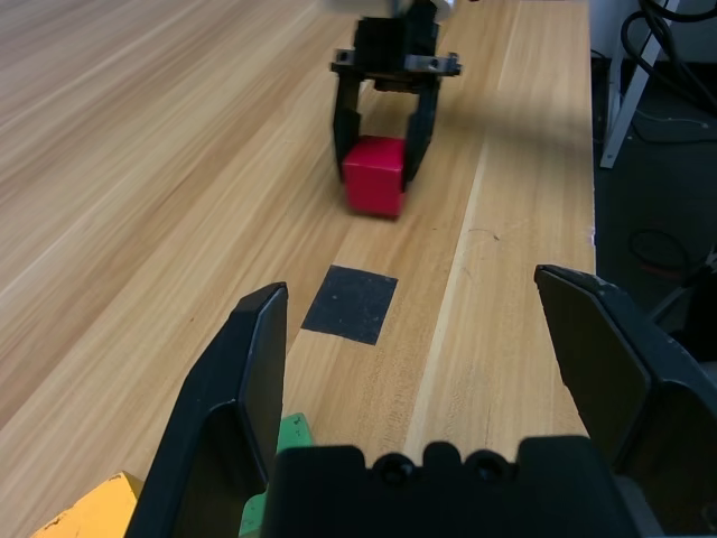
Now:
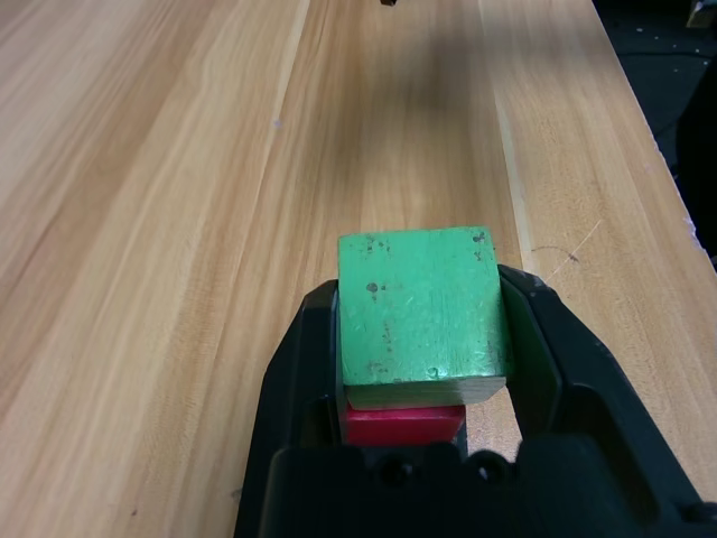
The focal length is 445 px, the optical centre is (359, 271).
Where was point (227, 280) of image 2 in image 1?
[272, 221]
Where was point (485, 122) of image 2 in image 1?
[469, 152]
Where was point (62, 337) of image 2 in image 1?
[176, 236]
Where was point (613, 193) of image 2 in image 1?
[544, 204]
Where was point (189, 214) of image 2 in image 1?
[261, 184]
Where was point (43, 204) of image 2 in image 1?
[182, 170]
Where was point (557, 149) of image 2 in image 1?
[515, 173]
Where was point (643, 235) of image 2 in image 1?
[553, 231]
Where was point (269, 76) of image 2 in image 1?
hidden
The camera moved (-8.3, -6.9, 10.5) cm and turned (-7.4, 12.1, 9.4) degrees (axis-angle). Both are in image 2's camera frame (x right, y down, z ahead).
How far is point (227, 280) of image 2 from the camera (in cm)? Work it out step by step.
Same point in image 1: (272, 221)
Lens distortion: small
Without the rotation = (272, 221) rotated by (7.4, -12.1, -9.4) degrees = (153, 181)
Disparity in y = 181 - 280 = -99 px
Pixels from centre = 181 - 271 = -90 px
Depth = (focal length * move down - pixels from centre * move ahead) / disparity = (445 * (-6.9) - (-90) * 10.5) / (-99) = (-3070.5 - (-945)) / (-99) = -2125.5 / (-99) = 21.5 cm
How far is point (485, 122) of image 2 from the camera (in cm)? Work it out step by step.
Same point in image 1: (469, 152)
Lens distortion: small
Without the rotation = (469, 152) rotated by (7.4, -12.1, -9.4) degrees = (350, 83)
Disparity in x = 350 - 485 = -135 px
Pixels from centre = 350 - 359 = -9 px
Depth = (focal length * move right - pixels from centre * move ahead) / disparity = (445 * (-8.3) - (-9) * 10.5) / (-135) = (-3693.5 - (-94.5)) / (-135) = -3599 / (-135) = 26.7 cm
